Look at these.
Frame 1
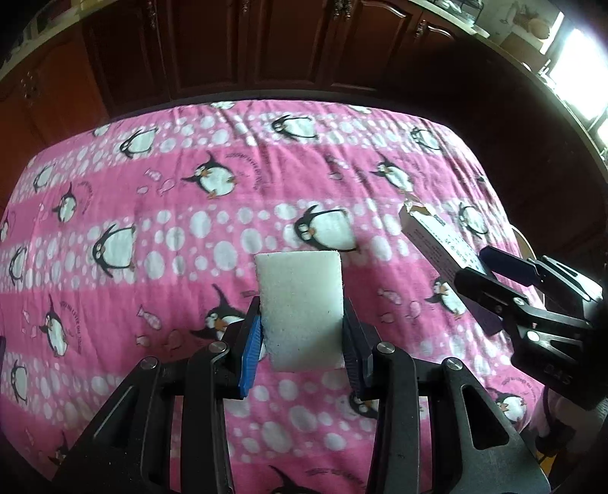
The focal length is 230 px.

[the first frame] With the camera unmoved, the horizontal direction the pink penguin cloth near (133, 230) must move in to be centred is right.
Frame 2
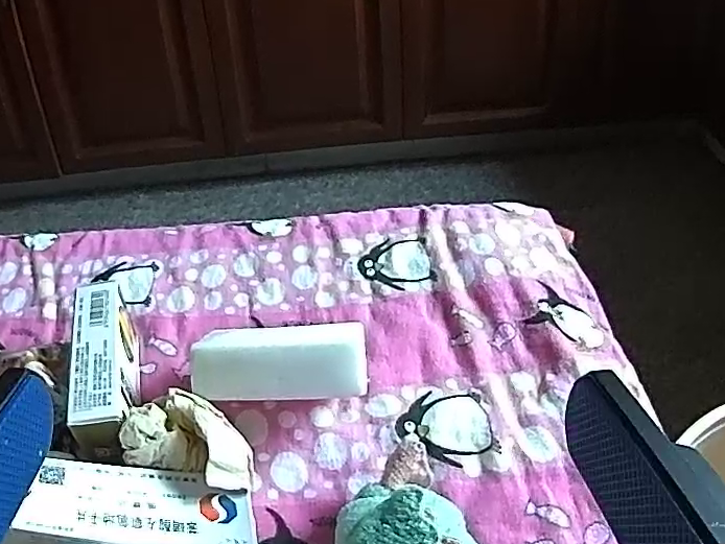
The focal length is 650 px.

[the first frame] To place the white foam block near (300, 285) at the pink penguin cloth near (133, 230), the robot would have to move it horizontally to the left in the image.
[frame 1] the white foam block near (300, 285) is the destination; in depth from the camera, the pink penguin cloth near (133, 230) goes closer
